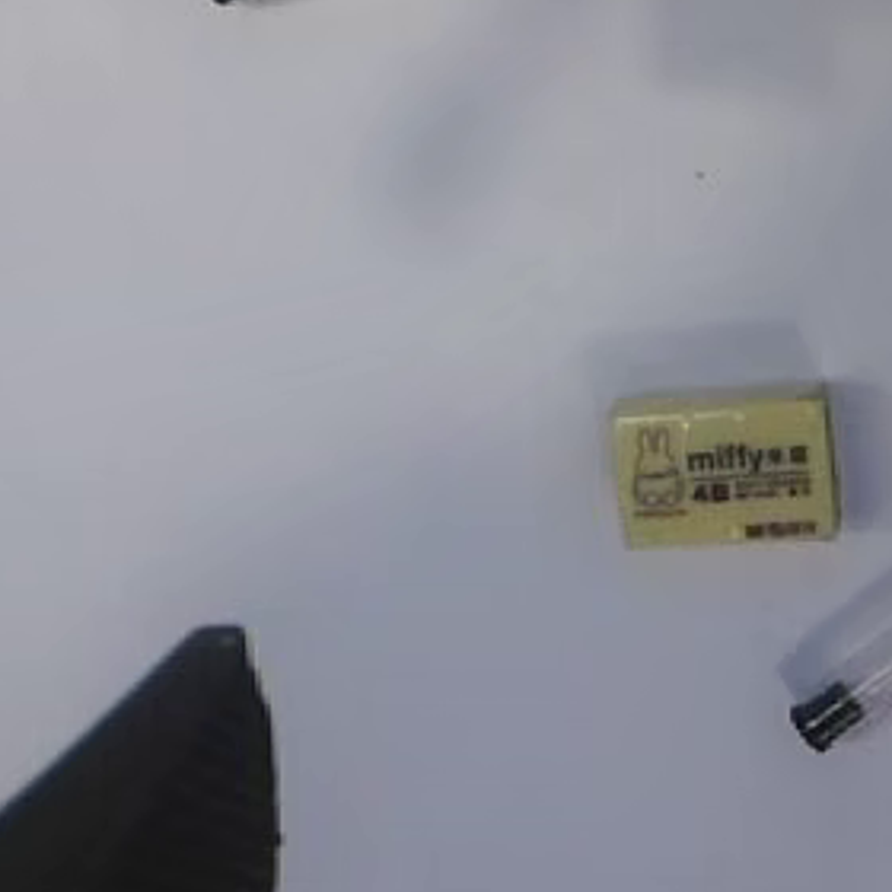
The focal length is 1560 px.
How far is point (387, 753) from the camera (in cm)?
26.4
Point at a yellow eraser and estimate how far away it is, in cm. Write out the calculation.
Pixel: (724, 469)
Edge pixels: (621, 473), (834, 461)
Size in pixels = sqrt((834 - 621)^2 + (473 - 461)^2) = 213 px
Physical size: about 3.2 cm
Distance from the camera = focal length * physical size / size in pixels = 1560 * 3.2 / 213 = 23.4 cm
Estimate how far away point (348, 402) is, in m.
0.254
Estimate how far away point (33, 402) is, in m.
0.267
